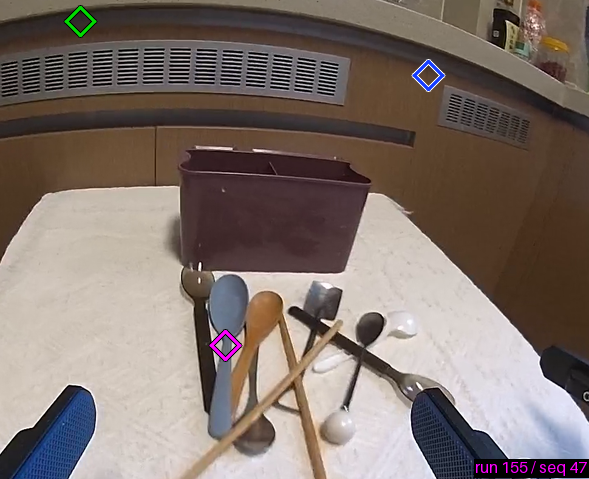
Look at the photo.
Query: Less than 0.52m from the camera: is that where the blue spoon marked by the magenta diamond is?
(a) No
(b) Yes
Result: (b) Yes
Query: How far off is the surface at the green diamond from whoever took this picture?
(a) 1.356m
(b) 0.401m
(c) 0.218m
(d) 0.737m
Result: (b) 0.401m
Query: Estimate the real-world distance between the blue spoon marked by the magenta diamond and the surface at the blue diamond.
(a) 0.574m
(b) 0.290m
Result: (a) 0.574m
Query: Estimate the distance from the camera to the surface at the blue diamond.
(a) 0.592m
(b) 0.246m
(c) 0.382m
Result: (a) 0.592m
